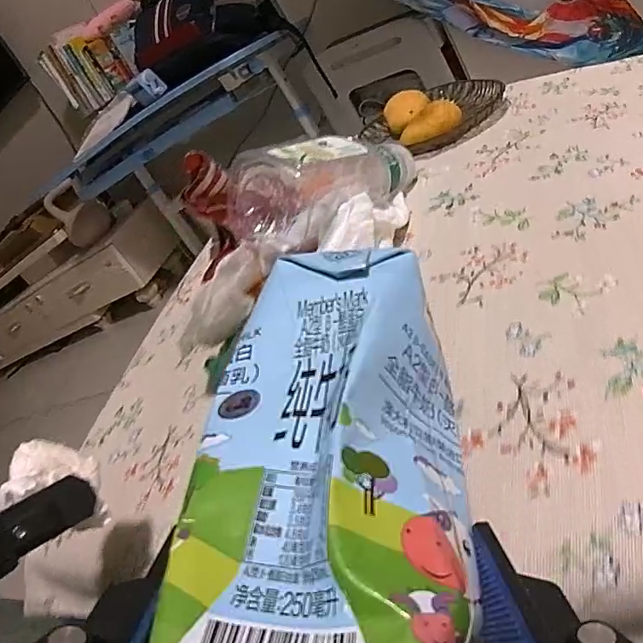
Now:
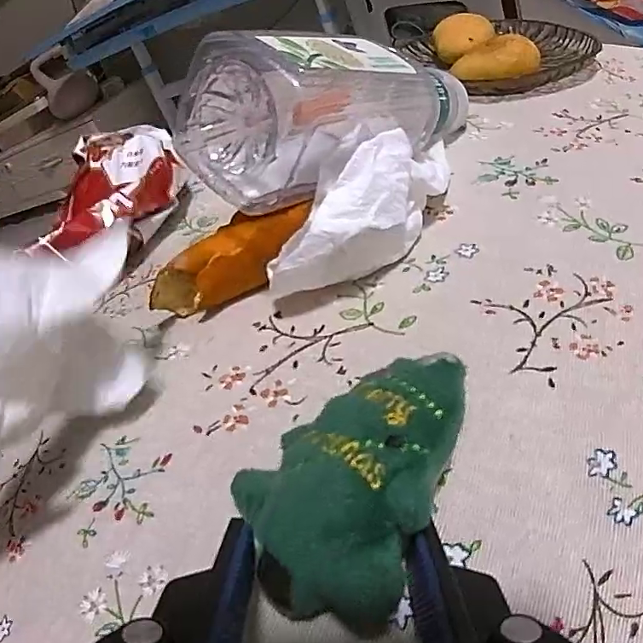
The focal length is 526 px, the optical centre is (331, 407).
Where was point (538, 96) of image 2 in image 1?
[466, 141]
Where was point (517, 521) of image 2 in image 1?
[469, 369]
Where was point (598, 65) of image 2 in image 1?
[508, 103]
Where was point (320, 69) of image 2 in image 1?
[309, 163]
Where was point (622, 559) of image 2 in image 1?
[532, 368]
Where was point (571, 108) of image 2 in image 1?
[489, 143]
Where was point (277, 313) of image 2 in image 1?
hidden
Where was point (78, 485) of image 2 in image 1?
hidden
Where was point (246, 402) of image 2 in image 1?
hidden
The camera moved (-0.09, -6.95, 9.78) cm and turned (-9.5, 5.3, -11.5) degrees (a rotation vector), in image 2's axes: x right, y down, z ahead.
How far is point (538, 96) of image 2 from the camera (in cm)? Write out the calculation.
Match in image 1: (466, 141)
Lens distortion: too large to triangulate
Estimated depth ≈ 26.4 cm
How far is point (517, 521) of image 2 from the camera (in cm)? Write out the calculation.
Match in image 1: (469, 369)
Lens distortion: too large to triangulate
Estimated depth ≈ 12.0 cm
